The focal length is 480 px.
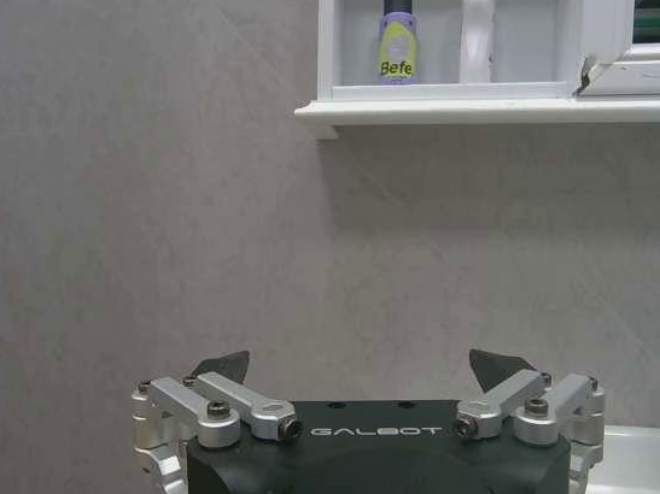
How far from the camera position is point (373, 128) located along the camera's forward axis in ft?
2.045

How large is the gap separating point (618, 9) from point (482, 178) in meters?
0.224

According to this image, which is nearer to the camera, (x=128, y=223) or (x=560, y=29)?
(x=560, y=29)

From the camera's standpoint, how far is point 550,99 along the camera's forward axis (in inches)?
19.16

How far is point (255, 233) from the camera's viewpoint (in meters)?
0.655

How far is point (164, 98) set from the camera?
665 millimetres

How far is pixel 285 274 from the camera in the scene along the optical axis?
2.139 ft

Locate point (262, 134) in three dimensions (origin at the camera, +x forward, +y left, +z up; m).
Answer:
(0.647, 0.092, 0.153)

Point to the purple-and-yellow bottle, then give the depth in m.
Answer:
[397, 37], 0.546 m

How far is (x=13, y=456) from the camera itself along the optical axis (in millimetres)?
726

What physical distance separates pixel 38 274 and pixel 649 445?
2.818 ft

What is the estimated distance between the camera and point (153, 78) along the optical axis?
2.186 feet

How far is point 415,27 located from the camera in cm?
55.8

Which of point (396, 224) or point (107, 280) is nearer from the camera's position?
point (396, 224)

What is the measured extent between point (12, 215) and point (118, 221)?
0.170 metres

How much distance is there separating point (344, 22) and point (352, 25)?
12mm

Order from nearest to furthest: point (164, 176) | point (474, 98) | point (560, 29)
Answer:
point (474, 98) → point (560, 29) → point (164, 176)

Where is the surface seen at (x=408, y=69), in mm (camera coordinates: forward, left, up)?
(550, -91, 207)
